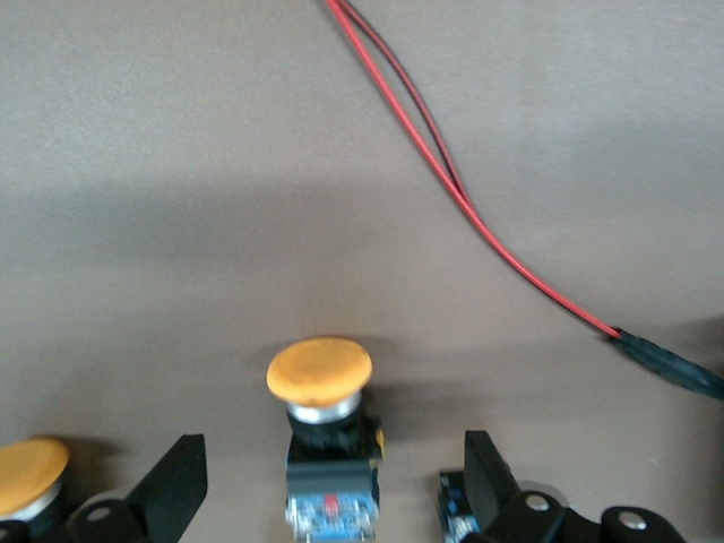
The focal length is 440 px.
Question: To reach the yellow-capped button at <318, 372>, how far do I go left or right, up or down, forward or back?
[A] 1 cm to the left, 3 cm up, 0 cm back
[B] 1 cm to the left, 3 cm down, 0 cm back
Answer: [A] 1 cm to the left, 3 cm up, 0 cm back

